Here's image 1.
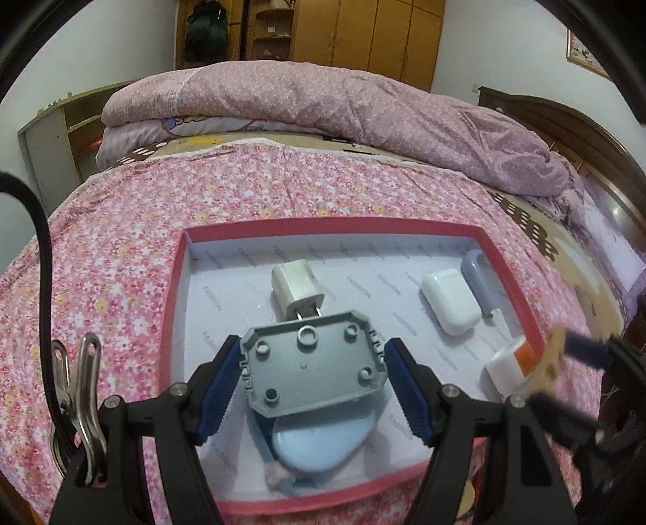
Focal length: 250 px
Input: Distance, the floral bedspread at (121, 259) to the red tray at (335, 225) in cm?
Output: 18.6 centimeters
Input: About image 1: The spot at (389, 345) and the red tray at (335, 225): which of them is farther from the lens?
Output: the red tray at (335, 225)
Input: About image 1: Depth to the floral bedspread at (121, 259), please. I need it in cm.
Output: 16.8 centimeters
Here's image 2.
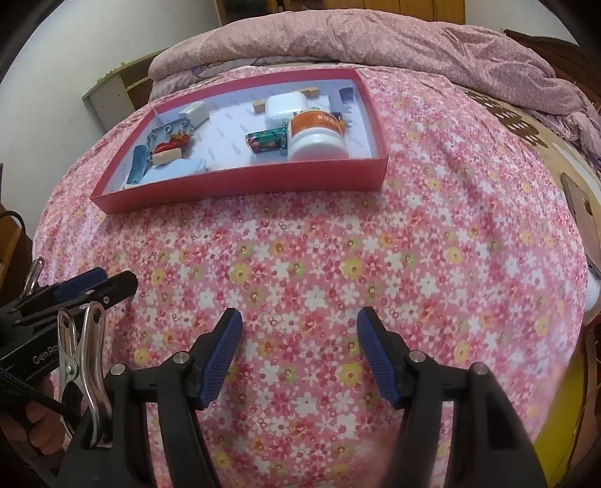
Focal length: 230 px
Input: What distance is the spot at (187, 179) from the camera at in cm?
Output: 14.5 centimeters
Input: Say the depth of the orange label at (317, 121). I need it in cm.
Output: 13.4 centimeters
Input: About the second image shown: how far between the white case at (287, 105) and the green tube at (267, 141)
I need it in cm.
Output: 5.2 centimeters
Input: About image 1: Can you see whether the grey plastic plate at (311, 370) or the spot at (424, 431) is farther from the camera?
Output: the grey plastic plate at (311, 370)
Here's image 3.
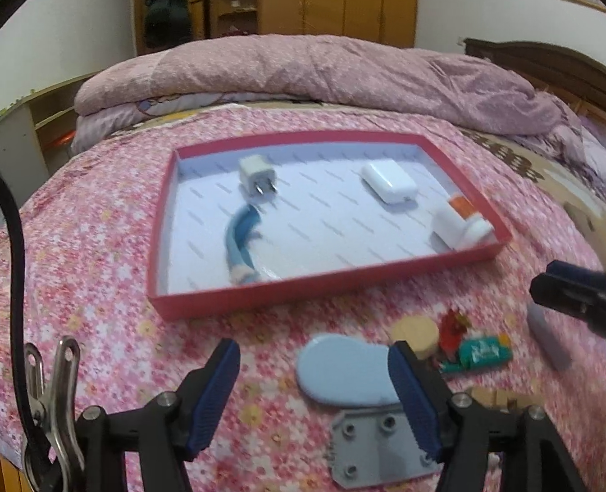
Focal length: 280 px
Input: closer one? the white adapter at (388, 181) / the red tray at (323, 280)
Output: the red tray
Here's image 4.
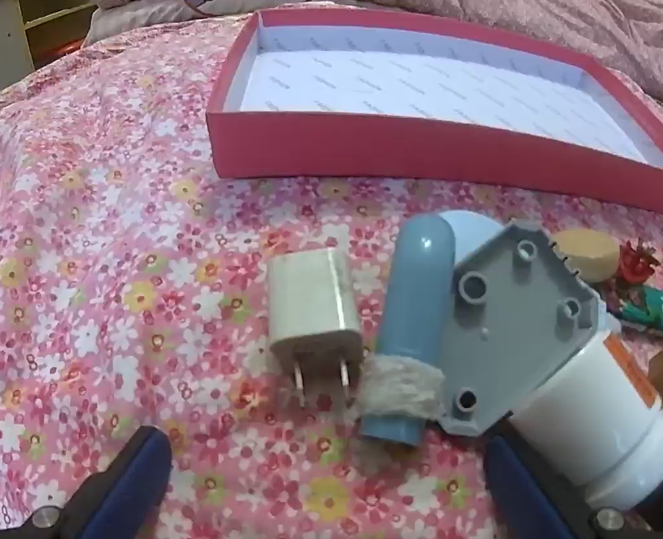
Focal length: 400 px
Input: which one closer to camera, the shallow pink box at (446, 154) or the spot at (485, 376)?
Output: the spot at (485, 376)
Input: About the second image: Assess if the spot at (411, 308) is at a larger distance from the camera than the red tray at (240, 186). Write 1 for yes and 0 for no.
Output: 0
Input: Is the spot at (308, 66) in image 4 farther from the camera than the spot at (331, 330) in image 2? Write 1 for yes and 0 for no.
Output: 1
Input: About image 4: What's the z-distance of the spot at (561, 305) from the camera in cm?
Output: 11.0 centimeters
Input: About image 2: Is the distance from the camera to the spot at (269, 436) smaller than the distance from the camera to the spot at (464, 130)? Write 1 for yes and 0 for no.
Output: 1
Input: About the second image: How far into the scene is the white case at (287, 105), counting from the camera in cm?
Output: 18.3 centimeters
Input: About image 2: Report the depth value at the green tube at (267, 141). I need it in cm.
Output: 16.9 centimeters
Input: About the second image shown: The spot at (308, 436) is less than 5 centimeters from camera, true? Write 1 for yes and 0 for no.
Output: 0
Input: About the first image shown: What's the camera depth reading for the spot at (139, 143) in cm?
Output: 46.8 centimeters
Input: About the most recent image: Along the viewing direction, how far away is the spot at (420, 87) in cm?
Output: 22.9 centimeters
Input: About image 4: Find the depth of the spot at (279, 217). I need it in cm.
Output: 15.6 centimeters
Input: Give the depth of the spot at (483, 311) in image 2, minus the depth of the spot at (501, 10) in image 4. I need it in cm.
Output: -46.0 centimeters
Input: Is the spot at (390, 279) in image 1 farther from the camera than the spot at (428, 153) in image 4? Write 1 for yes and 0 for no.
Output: 1
